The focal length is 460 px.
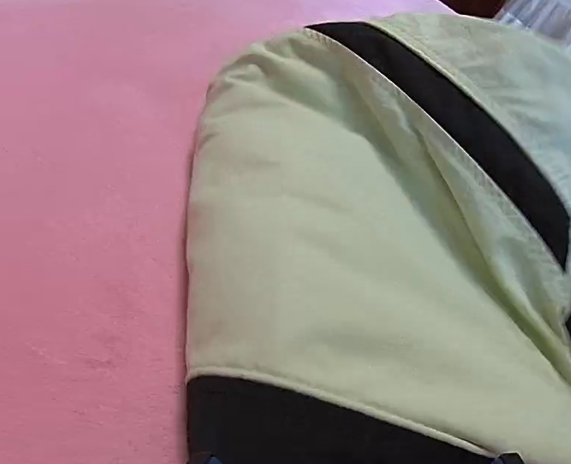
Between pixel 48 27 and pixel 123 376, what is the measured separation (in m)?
0.466

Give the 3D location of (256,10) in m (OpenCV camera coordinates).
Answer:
(-0.051, -0.329, 0.615)

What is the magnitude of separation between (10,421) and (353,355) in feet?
0.457

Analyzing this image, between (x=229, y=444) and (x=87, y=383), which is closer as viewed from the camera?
(x=229, y=444)

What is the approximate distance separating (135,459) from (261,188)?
0.433 feet

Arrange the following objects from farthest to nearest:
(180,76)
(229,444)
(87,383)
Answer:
(180,76) → (87,383) → (229,444)

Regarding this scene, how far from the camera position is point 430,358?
0.171 m

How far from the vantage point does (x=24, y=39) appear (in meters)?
0.415

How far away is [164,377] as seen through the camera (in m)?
0.178

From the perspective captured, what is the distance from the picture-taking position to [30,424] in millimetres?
147

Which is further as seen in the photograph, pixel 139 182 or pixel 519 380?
pixel 139 182

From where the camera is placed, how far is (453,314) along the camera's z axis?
19.1 centimetres

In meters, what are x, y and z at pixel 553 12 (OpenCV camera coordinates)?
(0.933, -0.899, 1.363)

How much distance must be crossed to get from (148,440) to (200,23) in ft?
1.635

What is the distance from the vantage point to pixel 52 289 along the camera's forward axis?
0.642ft

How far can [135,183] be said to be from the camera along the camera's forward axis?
0.864 feet

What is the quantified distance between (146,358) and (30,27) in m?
0.476

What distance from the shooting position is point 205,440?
0.140 m

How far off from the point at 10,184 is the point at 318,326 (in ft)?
0.659

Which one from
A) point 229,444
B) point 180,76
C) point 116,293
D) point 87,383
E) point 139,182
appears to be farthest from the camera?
point 180,76

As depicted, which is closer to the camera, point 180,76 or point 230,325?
point 230,325

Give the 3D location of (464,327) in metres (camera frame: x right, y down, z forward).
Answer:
(0.079, 0.041, 0.187)

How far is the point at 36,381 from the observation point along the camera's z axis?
0.161 metres
